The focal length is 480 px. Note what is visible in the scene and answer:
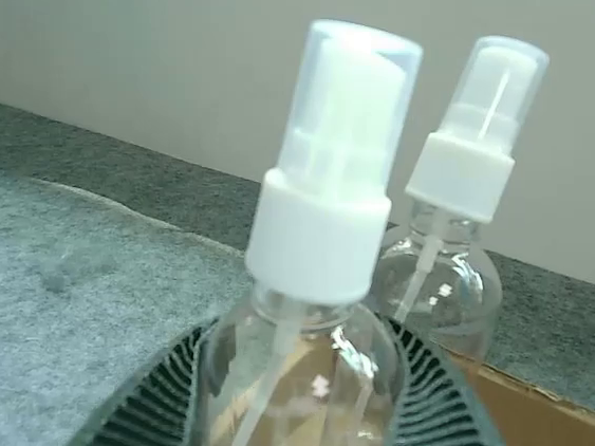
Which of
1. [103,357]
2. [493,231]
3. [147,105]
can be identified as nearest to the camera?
[103,357]

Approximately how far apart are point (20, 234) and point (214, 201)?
4.93 inches

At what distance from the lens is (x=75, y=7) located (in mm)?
412

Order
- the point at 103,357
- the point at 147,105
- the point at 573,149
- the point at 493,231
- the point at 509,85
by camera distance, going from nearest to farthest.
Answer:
the point at 509,85, the point at 103,357, the point at 573,149, the point at 493,231, the point at 147,105

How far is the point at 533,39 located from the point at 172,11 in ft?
0.833

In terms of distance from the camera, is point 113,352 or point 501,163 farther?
point 113,352

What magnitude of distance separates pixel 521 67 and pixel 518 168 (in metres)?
0.217

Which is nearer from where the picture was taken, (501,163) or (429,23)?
(501,163)

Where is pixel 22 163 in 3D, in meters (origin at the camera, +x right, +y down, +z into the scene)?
(-0.217, -0.047, 0.380)

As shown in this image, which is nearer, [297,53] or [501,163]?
[501,163]

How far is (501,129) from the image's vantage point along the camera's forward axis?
104 mm

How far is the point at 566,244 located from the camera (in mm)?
302

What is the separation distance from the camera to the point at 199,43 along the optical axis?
0.369 m

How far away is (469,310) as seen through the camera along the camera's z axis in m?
0.124

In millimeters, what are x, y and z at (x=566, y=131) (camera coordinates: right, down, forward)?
(156, -53, 278)

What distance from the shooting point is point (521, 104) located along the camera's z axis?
104 millimetres

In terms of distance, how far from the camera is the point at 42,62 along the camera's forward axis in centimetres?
45.5

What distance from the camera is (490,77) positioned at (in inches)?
4.05

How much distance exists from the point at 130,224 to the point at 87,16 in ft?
0.695

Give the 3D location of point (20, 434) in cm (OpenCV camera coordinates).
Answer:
(-10.3, 7.9, 17.5)

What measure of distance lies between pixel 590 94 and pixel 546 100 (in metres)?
0.022

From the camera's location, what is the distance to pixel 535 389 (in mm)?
165

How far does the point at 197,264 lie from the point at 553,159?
0.727 feet
